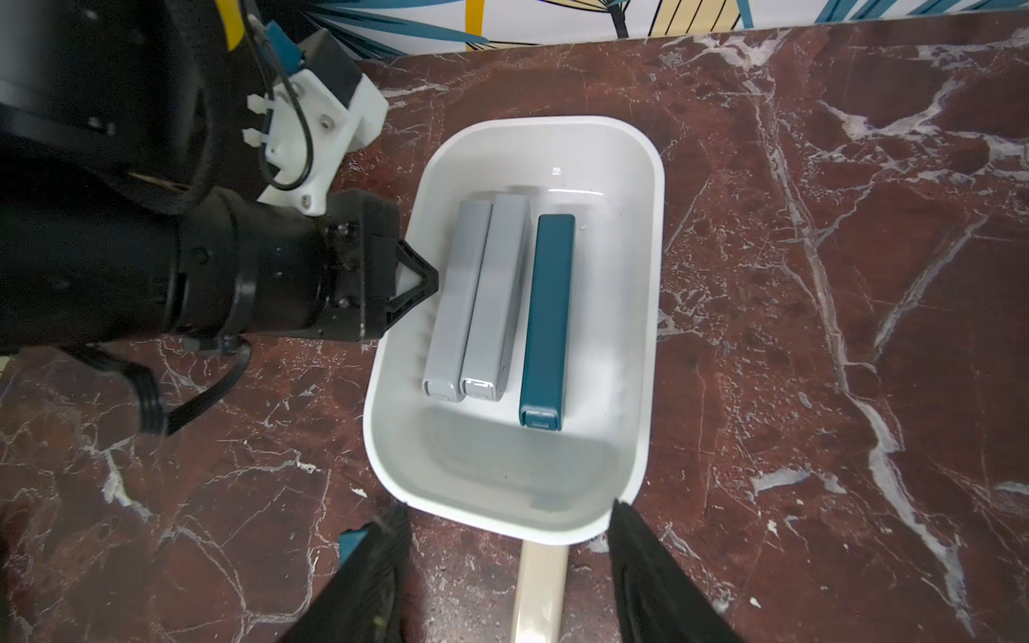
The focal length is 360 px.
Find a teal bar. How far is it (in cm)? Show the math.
Pixel: (549, 316)
Opposite edges: (539, 428), (555, 214)
Apparent size = √((555 − 539)² + (428 − 214)²) = 215 px
Physical size ≈ 14.2 cm
Depth = focal length × physical size ÷ apparent size = 360 × 14.2 ÷ 215 = 23.8 cm
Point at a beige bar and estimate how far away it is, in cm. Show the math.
Pixel: (539, 590)
Opposite edges: (515, 591), (564, 597)
Apparent size = √((564 − 515)² + (597 − 591)²) = 49 px
Physical size ≈ 2.7 cm
Depth = focal length × physical size ÷ apparent size = 360 × 2.7 ÷ 49 = 19.8 cm
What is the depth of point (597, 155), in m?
0.271
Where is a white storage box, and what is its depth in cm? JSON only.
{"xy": [651, 277], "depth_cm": 20.5}
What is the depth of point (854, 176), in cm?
26.2
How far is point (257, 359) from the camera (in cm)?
33.1
